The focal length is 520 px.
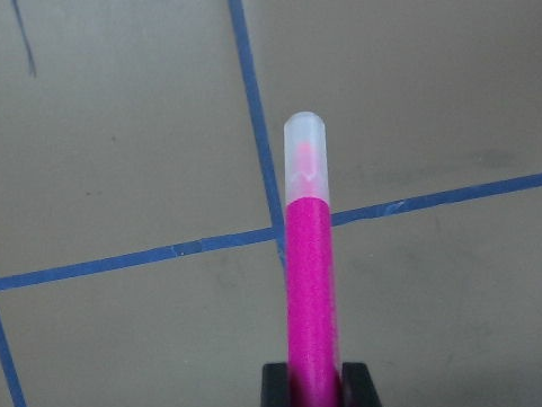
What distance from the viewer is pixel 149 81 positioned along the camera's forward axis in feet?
1.28

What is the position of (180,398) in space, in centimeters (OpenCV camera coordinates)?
(-7.4, 16.0, 42.9)

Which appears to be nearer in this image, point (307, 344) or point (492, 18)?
point (307, 344)

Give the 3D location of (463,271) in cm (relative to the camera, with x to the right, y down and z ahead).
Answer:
(15.0, 5.3, 40.7)

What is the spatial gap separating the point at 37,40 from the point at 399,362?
1.218ft

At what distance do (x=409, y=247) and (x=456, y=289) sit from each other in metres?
0.05

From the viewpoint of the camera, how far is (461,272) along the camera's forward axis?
40.7 centimetres

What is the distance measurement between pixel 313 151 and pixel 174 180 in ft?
0.76

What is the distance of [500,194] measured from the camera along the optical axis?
15.61 inches

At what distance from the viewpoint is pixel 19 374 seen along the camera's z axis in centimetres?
42.9

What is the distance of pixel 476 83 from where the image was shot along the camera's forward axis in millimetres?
384

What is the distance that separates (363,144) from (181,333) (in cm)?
20.6

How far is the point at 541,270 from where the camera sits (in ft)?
1.33

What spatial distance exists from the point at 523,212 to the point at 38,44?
38.4cm

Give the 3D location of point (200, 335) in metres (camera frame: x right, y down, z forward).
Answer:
(-0.057, 0.106, 0.420)

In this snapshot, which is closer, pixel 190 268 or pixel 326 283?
pixel 326 283

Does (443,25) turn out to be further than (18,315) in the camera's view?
No

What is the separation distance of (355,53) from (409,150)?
82mm

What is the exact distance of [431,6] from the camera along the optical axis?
377 mm

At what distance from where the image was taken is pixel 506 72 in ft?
1.25

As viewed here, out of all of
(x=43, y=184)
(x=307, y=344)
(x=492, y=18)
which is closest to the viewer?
(x=307, y=344)

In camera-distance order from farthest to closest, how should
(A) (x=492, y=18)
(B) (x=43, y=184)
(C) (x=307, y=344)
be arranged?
(B) (x=43, y=184) > (A) (x=492, y=18) > (C) (x=307, y=344)

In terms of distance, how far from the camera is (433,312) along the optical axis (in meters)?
0.41
